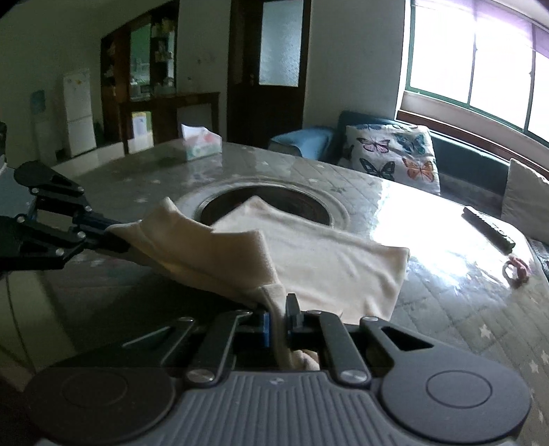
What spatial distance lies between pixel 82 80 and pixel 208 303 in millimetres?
4624

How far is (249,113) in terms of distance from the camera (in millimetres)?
2574

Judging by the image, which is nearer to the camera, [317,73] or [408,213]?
[408,213]

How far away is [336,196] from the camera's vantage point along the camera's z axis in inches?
20.91

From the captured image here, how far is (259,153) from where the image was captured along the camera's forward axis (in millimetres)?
767

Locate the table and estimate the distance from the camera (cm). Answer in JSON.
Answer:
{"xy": [434, 219], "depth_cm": 47.6}

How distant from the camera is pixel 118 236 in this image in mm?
203

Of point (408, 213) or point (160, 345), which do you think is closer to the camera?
point (160, 345)

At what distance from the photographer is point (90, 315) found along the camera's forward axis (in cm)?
23.4

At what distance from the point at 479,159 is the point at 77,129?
5.020 metres

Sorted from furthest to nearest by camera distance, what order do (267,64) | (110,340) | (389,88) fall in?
(267,64)
(389,88)
(110,340)

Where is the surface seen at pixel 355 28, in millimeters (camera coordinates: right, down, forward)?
(625, -1542, 1551)

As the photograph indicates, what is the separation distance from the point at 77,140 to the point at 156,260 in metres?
4.500

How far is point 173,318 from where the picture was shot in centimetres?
24.8

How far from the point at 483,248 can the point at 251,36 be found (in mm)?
2756

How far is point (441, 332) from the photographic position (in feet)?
0.774

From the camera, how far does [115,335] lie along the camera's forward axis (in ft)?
0.714

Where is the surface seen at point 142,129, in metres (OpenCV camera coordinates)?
(-2.291, -1.652, 3.919)
